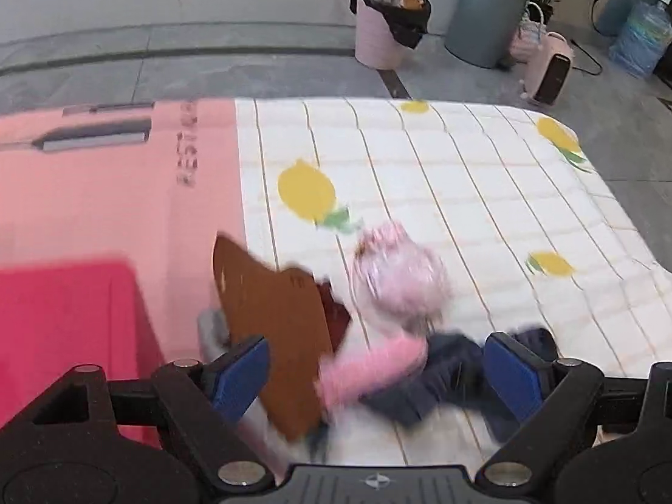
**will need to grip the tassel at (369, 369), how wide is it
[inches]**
1.0 in

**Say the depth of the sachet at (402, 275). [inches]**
11.5 in

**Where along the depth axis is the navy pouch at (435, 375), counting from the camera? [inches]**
10.4 in

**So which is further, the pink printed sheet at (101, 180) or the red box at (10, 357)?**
the pink printed sheet

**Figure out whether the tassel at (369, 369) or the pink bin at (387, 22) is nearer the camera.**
the tassel

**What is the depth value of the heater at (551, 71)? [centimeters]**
131.1 cm

